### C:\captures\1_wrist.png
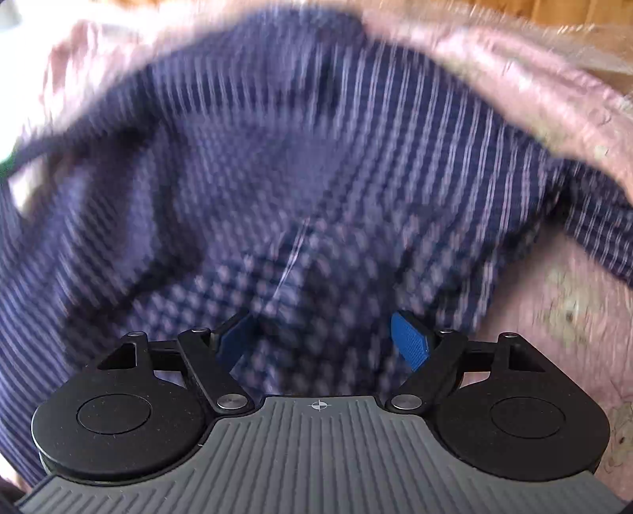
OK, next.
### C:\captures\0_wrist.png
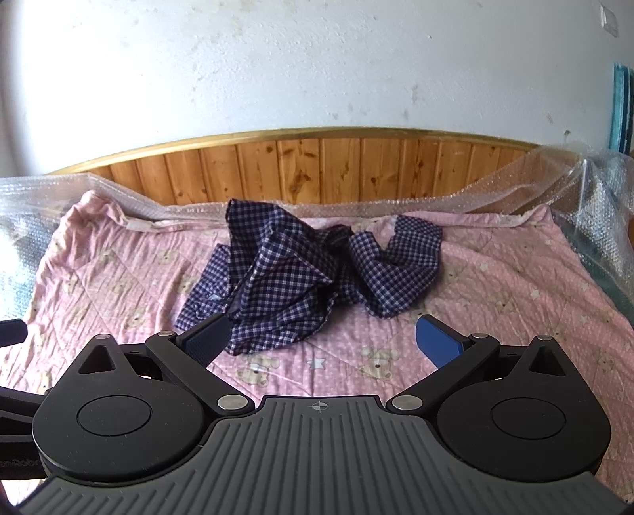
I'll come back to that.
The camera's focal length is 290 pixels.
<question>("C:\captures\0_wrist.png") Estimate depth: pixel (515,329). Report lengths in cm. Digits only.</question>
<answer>42.6</answer>
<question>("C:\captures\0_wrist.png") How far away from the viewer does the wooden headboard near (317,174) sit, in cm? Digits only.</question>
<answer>56.1</answer>
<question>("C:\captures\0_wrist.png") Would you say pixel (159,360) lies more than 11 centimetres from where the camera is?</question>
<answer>no</answer>
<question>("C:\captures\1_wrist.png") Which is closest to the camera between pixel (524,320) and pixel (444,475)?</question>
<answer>pixel (444,475)</answer>
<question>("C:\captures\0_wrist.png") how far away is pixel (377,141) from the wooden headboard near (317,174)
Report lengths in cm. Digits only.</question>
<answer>13.3</answer>
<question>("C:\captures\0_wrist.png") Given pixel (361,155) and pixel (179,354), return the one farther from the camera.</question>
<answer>pixel (361,155)</answer>
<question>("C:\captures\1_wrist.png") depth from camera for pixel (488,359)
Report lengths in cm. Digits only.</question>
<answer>7.7</answer>
